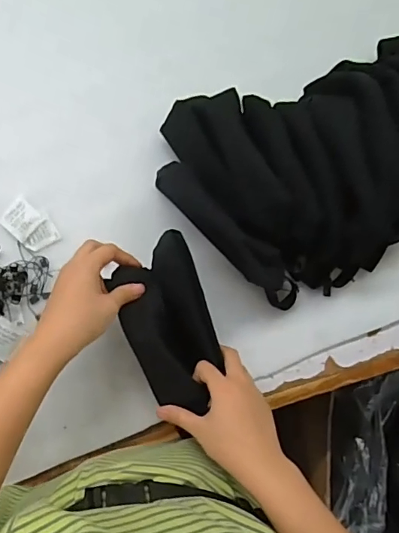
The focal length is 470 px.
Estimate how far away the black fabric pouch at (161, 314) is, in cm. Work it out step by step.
Opposite edges: (144, 267), (201, 416)
True size ~ 16.4 cm
Apparent size = sqrt((201 - 144)**2 + (416 - 267)**2) = 160 px
Distance = focal length * true size / apparent size = 470 * 16.4 / 160 = 48.2 cm
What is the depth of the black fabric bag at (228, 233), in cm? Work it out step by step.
Opposite edges: (163, 166), (296, 299)
True size ~ 21.6 cm
Apparent size = sqrt((296 - 163)**2 + (299 - 166)**2) = 188 px
Distance = focal length * true size / apparent size = 470 * 21.6 / 188 = 54.0 cm
